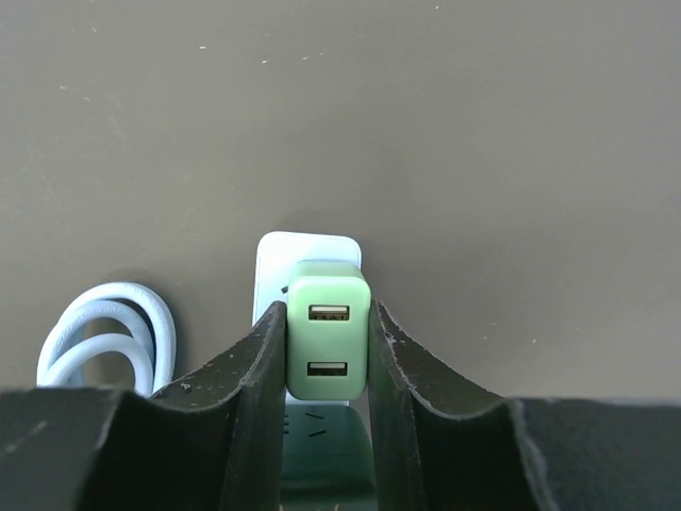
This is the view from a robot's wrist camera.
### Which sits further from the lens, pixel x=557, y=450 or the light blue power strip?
The light blue power strip

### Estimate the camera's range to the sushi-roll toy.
Sushi-roll toy not found

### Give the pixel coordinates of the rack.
No rack in this image

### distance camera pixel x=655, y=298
~9.1 inches

